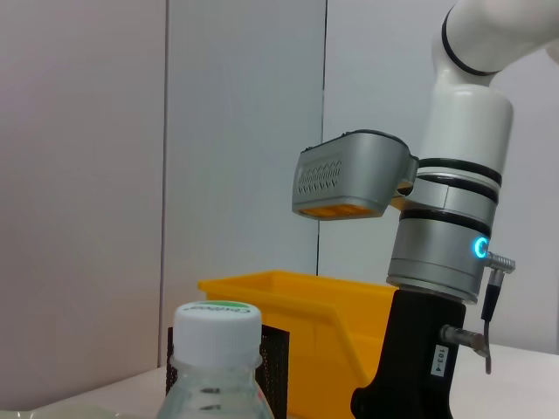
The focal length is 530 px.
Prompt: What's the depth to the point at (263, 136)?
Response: 849mm

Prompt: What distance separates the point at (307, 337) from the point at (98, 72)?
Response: 366mm

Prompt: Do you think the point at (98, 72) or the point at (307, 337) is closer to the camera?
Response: the point at (307, 337)

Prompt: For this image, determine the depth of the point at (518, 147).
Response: 851mm

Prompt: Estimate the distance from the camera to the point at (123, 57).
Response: 621mm

